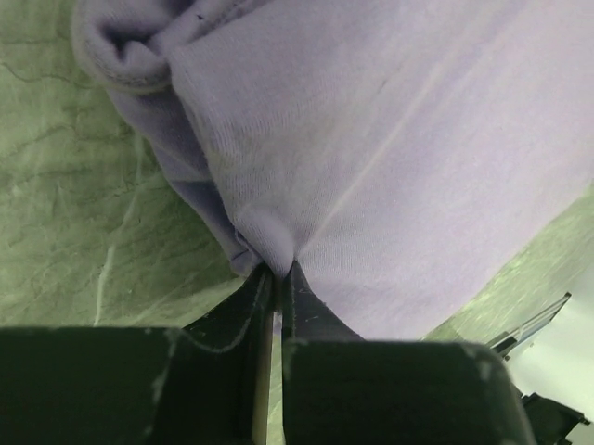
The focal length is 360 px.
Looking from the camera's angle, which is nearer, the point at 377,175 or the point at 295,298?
the point at 295,298

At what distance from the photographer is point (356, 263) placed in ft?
0.56

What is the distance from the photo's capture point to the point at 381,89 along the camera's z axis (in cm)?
12.0

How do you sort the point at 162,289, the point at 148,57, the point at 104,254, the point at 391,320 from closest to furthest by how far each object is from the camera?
the point at 148,57 < the point at 104,254 < the point at 162,289 < the point at 391,320

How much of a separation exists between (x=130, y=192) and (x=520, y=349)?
33.31 inches

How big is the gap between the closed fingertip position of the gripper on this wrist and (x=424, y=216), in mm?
80

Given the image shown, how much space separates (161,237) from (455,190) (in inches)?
5.61

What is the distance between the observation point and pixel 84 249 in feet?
0.35

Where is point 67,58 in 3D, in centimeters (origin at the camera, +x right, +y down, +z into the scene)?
(-5.0, -3.6, 7.9)

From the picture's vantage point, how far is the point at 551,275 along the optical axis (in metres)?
0.49

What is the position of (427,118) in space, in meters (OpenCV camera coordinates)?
(0.053, -0.043, 0.144)

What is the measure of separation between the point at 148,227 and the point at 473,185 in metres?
0.16

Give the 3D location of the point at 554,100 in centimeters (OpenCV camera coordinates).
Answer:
(13.7, -6.6, 19.0)

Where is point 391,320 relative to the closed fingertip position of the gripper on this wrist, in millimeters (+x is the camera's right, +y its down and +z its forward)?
(65, 42, 76)

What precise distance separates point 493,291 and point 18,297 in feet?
1.30

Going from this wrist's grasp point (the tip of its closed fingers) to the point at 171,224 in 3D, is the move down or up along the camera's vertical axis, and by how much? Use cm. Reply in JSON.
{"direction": "up", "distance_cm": 1.8}

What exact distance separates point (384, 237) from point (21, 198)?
0.14 meters

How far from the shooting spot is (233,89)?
0.09 metres

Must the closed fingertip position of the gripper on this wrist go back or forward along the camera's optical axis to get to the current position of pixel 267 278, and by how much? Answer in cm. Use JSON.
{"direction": "back", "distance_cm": 2.9}

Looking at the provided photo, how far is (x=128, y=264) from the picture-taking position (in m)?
0.12

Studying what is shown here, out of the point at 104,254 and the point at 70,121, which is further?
the point at 104,254

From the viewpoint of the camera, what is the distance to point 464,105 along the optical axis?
0.15 metres

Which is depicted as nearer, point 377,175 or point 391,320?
point 377,175

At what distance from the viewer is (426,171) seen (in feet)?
0.54

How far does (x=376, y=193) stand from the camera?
0.15 m

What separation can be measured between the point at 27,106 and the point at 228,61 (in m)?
0.05

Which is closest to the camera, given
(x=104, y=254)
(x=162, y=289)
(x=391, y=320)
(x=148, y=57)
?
(x=148, y=57)
